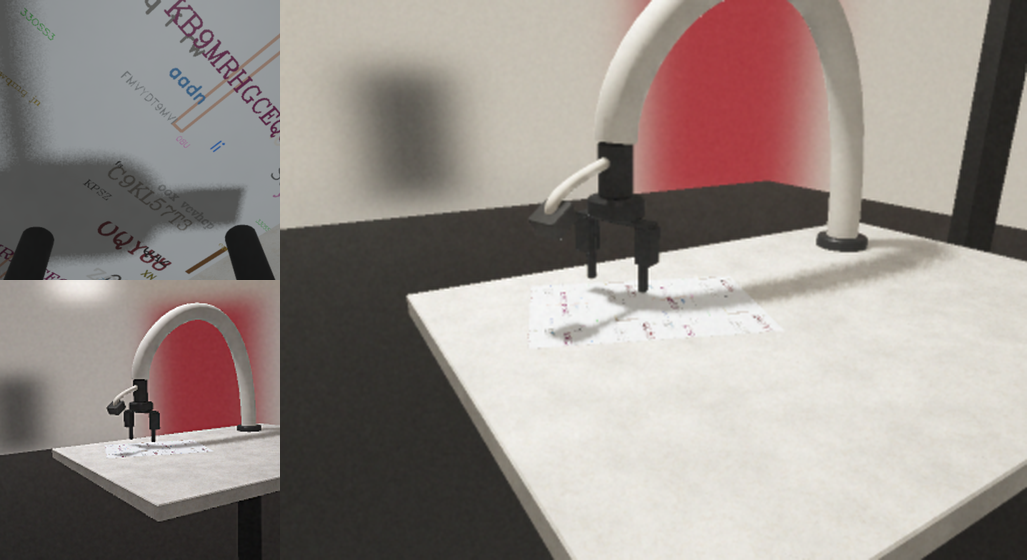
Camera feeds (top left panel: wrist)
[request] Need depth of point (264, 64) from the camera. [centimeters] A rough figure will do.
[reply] 12cm.
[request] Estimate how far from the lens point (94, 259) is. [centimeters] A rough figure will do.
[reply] 18cm.
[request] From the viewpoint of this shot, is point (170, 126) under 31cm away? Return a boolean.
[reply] True
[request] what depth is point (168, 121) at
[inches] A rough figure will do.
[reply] 5in.
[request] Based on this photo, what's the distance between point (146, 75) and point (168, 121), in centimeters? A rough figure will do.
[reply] 2cm.
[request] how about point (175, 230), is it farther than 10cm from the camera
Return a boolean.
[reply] True
